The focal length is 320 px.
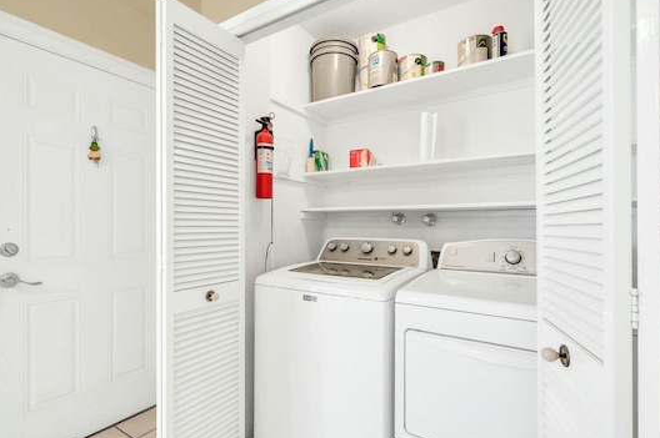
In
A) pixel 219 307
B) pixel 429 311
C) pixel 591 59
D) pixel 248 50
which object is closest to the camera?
pixel 591 59

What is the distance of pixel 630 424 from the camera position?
55 centimetres

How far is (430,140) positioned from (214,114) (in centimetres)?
119

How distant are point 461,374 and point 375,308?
395 mm

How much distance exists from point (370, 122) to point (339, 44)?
0.56m

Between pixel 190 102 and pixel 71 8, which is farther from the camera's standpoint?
pixel 71 8

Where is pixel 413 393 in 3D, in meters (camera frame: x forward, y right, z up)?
(1.24, 0.34, -0.71)

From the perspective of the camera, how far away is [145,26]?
7.31 feet

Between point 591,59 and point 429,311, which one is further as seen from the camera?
point 429,311

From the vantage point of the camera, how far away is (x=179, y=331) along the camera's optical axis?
131cm

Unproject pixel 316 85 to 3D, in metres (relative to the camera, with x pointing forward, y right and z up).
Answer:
(2.21, -0.08, 0.92)

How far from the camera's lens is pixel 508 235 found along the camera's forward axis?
187cm

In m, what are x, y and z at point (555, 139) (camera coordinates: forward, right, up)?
(0.81, 0.59, 0.21)

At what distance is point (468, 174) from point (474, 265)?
0.62 m

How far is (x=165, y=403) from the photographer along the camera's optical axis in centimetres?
124

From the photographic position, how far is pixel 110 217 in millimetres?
2033

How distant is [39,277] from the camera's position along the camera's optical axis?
1.74 metres

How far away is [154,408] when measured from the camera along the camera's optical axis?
7.27ft

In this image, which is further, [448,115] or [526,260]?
[448,115]

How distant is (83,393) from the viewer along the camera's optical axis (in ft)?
6.16

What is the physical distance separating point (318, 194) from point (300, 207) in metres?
0.26

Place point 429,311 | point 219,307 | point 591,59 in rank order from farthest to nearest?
point 219,307
point 429,311
point 591,59

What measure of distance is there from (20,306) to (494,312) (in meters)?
2.27
